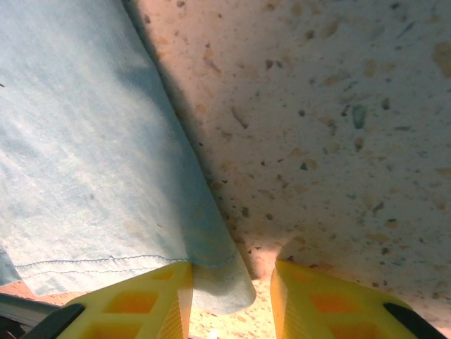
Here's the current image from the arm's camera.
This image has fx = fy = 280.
To bring the fingertips to the cloth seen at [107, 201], the gripper must move 4.6 cm to the left, 1.7 cm up and 1.9 cm forward.
